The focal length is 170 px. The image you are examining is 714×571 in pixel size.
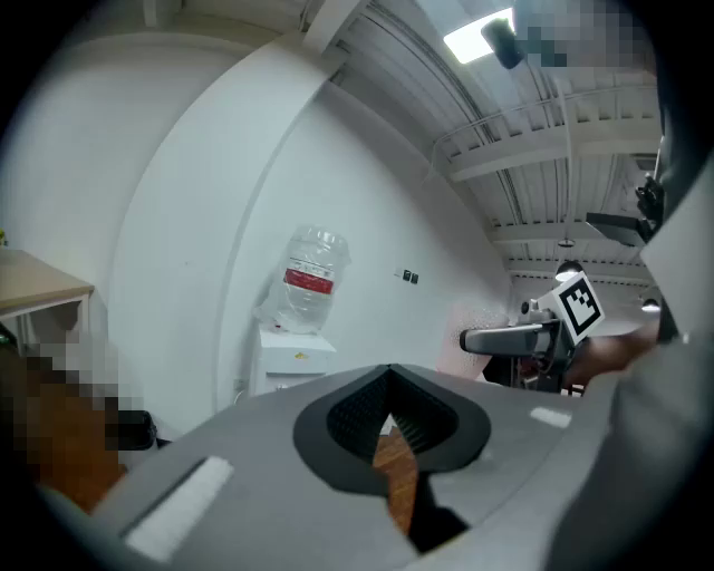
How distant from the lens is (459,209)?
2022mm

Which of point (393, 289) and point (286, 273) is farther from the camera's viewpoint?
point (393, 289)

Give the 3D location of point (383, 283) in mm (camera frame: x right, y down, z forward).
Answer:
(197, 5, 1411)

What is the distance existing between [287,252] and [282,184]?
21.52 inches

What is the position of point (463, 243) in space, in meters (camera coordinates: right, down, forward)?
(1.455, -0.558, 2.121)

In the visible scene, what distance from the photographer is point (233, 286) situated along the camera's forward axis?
0.76 m

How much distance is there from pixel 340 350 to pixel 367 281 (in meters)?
0.58

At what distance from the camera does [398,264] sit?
1.50m

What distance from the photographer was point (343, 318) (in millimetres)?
1224

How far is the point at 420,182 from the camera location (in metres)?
1.58

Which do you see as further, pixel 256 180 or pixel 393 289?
pixel 393 289

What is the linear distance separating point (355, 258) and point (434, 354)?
162.7 cm

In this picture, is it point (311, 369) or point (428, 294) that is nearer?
point (311, 369)

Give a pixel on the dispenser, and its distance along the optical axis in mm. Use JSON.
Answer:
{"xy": [293, 351], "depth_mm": 581}

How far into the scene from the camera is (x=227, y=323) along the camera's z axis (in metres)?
0.74

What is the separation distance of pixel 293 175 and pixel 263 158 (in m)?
0.30

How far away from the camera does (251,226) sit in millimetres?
801

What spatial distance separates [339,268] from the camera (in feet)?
2.45
